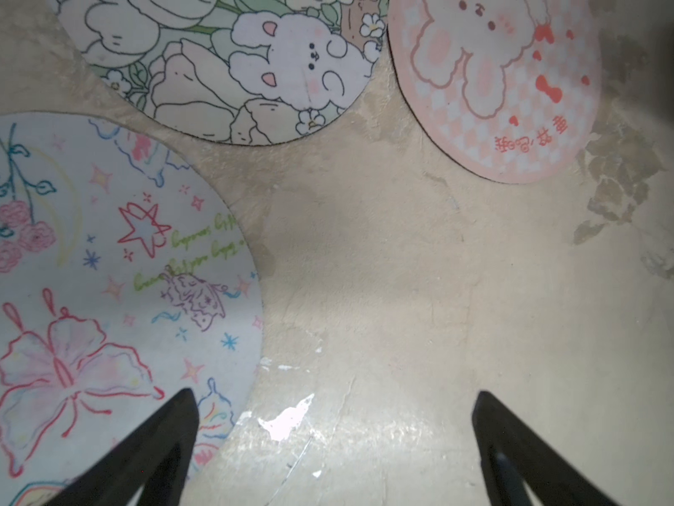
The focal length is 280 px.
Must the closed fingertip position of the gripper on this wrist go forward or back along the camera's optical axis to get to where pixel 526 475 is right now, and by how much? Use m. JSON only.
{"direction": "back", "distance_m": 0.026}

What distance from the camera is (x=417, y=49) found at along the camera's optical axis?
172 mm

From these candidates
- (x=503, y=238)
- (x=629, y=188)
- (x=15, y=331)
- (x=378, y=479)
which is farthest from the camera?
(x=629, y=188)

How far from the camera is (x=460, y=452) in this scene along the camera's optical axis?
18.1cm

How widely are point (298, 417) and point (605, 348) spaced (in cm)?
23.2

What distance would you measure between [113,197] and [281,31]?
0.117 meters

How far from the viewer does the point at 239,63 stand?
0.147 m

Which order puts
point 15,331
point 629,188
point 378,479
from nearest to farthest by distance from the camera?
point 15,331 → point 378,479 → point 629,188

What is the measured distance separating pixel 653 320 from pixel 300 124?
30.8cm

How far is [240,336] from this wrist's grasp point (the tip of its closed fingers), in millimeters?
74

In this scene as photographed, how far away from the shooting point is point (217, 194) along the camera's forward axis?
0.485 feet

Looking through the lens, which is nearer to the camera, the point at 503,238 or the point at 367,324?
the point at 367,324

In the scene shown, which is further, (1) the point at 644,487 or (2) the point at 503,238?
(1) the point at 644,487

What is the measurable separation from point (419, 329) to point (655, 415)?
22.6 centimetres

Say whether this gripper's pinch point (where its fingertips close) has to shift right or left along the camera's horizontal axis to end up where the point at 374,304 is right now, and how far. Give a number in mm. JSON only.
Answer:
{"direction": "right", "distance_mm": 20}

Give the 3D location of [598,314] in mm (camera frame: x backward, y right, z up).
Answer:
(-210, 198, -43)

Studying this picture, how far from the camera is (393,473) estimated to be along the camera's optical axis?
0.557ft

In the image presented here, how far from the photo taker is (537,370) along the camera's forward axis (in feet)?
0.642

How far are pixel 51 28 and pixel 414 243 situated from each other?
0.671ft

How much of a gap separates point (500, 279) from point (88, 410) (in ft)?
0.777

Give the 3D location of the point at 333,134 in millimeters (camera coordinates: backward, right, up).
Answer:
(-161, -2, 64)

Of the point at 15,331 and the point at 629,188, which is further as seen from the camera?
the point at 629,188

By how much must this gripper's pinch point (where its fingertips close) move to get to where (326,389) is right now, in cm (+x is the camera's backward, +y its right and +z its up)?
(-6.4, -0.8, -2.3)

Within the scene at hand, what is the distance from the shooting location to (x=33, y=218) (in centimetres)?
12.8

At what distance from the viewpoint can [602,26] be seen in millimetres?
210

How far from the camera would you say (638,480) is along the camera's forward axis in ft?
0.717

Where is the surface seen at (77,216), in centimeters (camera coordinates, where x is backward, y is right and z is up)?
(-13.2, -11.9, 1.6)
